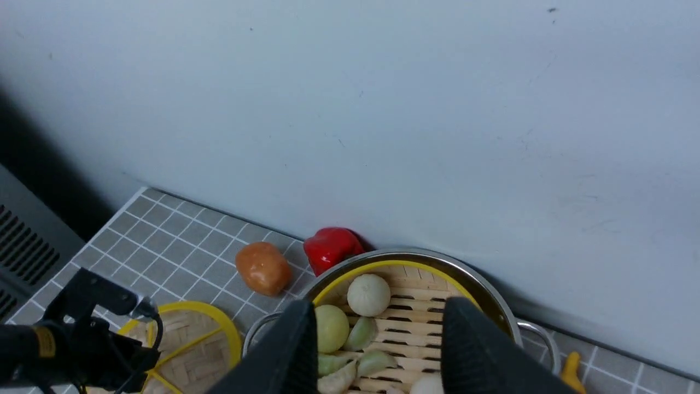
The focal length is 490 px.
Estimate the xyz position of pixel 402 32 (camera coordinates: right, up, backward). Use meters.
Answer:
(0.029, 0.123, -0.352)

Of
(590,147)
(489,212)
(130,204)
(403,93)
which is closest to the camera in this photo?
(590,147)

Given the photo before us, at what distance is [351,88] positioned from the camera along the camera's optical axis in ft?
1.408

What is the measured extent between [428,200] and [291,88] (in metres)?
0.177

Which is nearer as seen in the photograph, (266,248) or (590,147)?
(590,147)

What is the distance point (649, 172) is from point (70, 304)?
1.689ft

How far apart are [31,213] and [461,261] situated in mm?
820

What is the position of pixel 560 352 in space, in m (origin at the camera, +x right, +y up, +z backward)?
(0.228, -0.167, -0.567)

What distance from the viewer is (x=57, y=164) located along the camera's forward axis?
3.649 ft

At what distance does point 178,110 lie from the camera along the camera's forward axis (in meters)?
0.623

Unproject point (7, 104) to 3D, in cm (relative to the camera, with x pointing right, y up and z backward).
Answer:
(-66.9, 19.3, -94.0)

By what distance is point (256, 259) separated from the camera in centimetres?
69.3

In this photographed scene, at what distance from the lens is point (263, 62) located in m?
0.459

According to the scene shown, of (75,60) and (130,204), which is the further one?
(130,204)

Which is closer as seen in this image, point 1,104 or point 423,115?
point 423,115

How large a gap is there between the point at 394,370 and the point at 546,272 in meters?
0.187

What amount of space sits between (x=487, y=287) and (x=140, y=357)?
373 mm

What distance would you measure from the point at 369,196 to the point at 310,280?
0.665ft

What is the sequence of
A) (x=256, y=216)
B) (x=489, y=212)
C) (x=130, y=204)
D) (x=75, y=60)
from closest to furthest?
(x=489, y=212) < (x=75, y=60) < (x=256, y=216) < (x=130, y=204)

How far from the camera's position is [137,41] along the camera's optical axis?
53.7cm

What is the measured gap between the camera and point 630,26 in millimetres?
273

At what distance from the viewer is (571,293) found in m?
0.528

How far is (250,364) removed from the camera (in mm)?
86
